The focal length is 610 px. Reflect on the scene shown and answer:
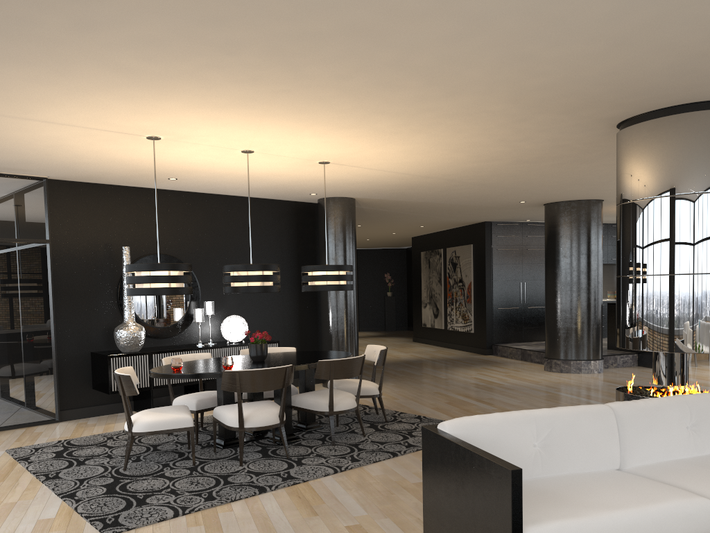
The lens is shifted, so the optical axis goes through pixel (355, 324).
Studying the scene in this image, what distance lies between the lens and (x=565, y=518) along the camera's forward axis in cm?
242

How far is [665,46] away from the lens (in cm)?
339

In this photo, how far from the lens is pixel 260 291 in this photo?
218 inches

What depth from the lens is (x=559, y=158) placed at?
6373 mm

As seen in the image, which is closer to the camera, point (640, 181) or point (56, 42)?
point (56, 42)

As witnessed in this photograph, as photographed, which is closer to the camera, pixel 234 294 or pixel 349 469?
pixel 349 469

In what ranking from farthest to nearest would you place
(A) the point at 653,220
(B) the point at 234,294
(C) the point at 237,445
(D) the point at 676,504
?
(B) the point at 234,294, (C) the point at 237,445, (A) the point at 653,220, (D) the point at 676,504

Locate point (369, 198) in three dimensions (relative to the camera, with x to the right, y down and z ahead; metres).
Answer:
(0.22, -1.84, 8.93)

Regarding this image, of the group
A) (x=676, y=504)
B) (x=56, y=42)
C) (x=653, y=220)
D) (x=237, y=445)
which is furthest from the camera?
(x=237, y=445)

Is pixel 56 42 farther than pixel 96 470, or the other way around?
pixel 96 470

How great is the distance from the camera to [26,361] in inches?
265

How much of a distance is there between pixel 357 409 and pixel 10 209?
4316 millimetres

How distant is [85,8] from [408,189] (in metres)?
5.75

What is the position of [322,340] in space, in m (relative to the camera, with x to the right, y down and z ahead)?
(-0.48, 0.22, 8.98)

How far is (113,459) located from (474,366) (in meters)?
7.10

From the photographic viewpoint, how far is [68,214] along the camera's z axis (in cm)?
696

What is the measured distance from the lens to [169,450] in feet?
18.2

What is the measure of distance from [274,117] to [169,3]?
188 cm

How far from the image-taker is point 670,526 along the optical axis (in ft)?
8.22

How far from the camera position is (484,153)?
605 cm

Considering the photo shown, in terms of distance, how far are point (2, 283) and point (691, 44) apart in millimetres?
6554

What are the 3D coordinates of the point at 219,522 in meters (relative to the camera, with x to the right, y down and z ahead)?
(-0.84, 1.23, 3.81)

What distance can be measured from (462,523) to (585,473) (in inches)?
31.1
